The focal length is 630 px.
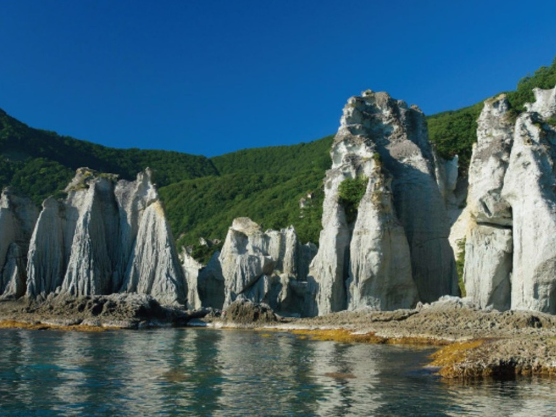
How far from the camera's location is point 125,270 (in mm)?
39112

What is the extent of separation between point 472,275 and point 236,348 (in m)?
12.5

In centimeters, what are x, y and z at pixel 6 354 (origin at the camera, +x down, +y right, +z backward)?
(437, -813, -1893)

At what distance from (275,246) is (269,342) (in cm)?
2611

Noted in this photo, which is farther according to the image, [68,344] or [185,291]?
[185,291]

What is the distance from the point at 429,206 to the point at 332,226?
5627 mm

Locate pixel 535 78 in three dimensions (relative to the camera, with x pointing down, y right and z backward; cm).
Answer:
(-1129, 2238, -5386)

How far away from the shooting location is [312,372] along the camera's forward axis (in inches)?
589

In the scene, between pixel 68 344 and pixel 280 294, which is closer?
pixel 68 344

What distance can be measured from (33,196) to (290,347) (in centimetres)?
6678

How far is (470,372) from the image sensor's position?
13.4 metres

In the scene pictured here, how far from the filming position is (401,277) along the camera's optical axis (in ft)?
106

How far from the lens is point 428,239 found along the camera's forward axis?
34591 mm

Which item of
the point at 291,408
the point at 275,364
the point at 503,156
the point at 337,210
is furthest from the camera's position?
the point at 337,210

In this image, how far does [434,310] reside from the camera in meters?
26.0

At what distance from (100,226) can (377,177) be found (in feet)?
58.0

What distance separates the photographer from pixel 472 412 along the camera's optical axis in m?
9.91

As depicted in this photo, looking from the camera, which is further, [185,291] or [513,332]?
[185,291]

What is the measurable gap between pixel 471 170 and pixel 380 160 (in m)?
5.35

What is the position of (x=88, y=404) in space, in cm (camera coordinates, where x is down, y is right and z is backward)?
(344, -333, -1107)

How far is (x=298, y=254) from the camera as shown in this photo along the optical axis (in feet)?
157

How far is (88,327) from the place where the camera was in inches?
1233

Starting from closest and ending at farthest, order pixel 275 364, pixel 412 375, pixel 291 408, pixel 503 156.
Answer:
pixel 291 408 < pixel 412 375 < pixel 275 364 < pixel 503 156
